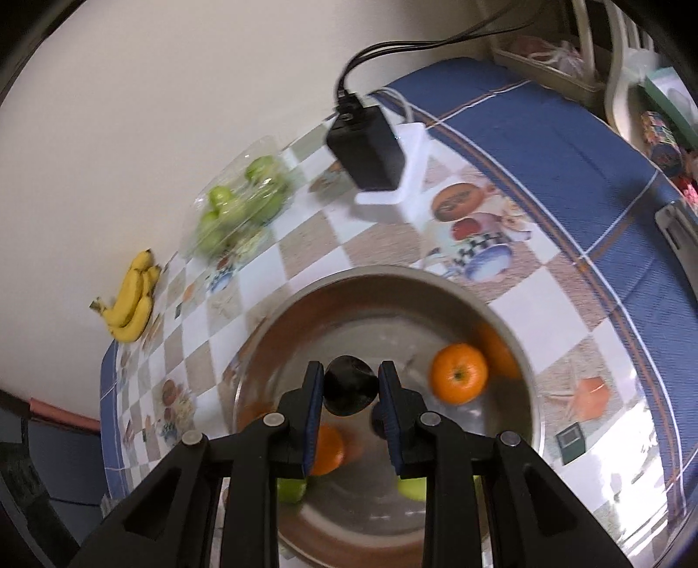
In this picture, how far from the camera is point 322,316? Give it in m. -> 0.218
Now find how far point 556,286 is from point 518,320. Give it in m. -> 0.041
If I'm looking through this camera, how far away is point 251,163? Give it in m. -> 0.340
